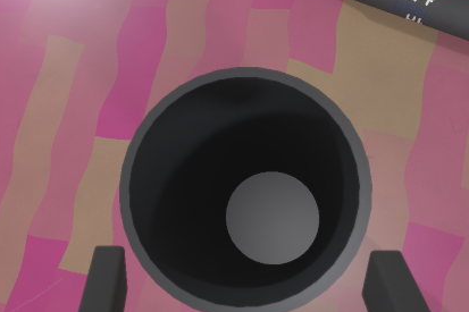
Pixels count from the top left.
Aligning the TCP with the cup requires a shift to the right.
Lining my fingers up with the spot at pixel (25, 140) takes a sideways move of 0.10 metres left.
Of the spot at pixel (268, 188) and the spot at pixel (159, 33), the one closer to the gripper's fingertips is the spot at pixel (268, 188).
